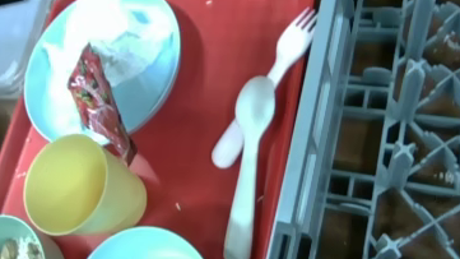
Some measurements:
Estimate the yellow cup's real width, not how big it looks in the image. Measure in inches. No need to be exact. Reply in plain English.
Answer: The real-world width of the yellow cup is close to 4 inches.
What's the camera's distance to the white fork? Measure in inches. No need to be exact. Reply in plain English.
Answer: The white fork appears at a camera distance of 14 inches.
How far off is the white spoon at pixel x=255, y=105 from whoever took this picture? Measure in inches. No need to be exact. Reply in plain English.
Answer: In this image, the depth of the white spoon at pixel x=255, y=105 is roughly 14 inches.
